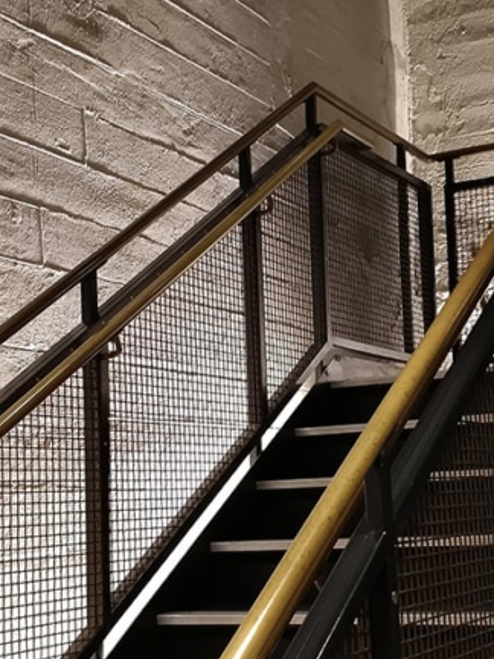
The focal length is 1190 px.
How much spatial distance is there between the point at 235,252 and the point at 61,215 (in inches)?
21.8

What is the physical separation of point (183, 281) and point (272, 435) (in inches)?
26.5

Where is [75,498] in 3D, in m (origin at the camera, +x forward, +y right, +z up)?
(2.96, -0.43, -0.42)

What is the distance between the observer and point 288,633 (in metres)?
3.03

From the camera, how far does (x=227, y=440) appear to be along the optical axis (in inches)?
137

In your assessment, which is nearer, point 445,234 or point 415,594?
point 415,594

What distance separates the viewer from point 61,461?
2.88 meters

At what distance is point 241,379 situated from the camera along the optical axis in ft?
11.7

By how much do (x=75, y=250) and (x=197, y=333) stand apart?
41cm

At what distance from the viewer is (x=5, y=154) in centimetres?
313

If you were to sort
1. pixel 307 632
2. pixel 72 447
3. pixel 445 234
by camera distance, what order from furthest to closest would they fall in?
pixel 445 234, pixel 72 447, pixel 307 632

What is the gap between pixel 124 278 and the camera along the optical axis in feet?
11.7

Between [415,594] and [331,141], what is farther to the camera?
[331,141]

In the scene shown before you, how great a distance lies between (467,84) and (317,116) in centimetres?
119

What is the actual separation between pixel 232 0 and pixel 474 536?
111 inches

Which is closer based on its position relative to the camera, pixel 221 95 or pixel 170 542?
pixel 170 542

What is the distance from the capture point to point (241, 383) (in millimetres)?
3558

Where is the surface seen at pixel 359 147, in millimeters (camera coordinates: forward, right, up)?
(4447, 419, 678)

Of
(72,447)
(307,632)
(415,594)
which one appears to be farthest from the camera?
(72,447)

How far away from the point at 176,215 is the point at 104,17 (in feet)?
2.08

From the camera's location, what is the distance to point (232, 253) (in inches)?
140

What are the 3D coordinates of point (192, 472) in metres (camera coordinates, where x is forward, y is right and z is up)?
(3.31, -0.15, -0.40)

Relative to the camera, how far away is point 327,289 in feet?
13.4
